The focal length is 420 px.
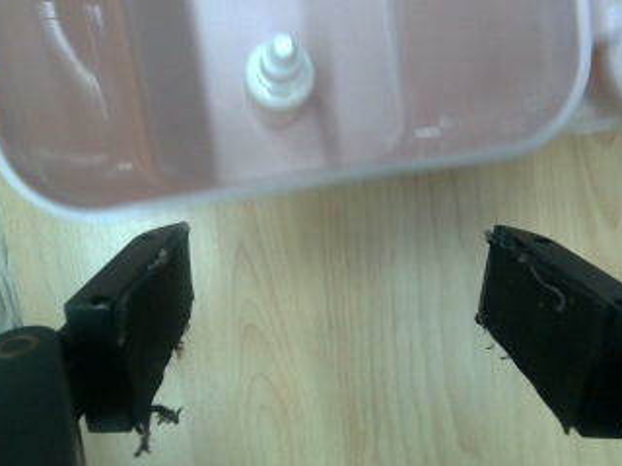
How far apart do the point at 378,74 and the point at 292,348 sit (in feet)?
0.53

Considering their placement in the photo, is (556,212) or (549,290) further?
(556,212)

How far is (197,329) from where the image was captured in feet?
0.79

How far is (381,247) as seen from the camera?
0.811 ft

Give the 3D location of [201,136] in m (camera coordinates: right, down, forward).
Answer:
(-0.060, -0.052, 0.227)

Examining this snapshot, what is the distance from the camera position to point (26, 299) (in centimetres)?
22.9

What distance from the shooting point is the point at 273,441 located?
253 mm

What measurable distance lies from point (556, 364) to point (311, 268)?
171 millimetres

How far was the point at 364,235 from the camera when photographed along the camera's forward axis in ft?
0.81

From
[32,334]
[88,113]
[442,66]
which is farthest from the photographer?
[442,66]

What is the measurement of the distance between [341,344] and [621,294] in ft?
0.63

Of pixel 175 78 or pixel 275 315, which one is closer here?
pixel 175 78

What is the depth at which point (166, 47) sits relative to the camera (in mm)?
219

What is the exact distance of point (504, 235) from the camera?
0.311 ft

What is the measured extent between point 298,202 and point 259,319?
0.07 metres

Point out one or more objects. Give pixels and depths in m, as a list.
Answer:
- bottle [278,72]: 0.227 m

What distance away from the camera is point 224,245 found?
237 millimetres

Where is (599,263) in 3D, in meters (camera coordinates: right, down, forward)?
(0.176, 0.018, 0.263)
